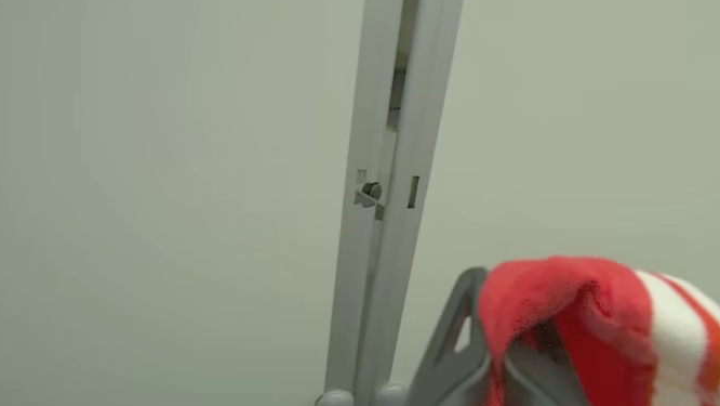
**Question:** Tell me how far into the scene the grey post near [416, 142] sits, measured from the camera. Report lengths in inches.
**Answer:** Approximately 20.2 inches.

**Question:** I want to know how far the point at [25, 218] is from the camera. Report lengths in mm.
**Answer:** 470 millimeters from the camera.

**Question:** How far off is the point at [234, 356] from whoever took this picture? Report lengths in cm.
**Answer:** It's 55.8 centimeters away.

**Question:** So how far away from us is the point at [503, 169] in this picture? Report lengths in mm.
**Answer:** Looks like 538 millimeters.

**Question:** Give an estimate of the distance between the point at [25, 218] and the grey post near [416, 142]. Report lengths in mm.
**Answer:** Just about 324 millimeters.

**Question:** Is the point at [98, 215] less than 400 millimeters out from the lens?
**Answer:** No.

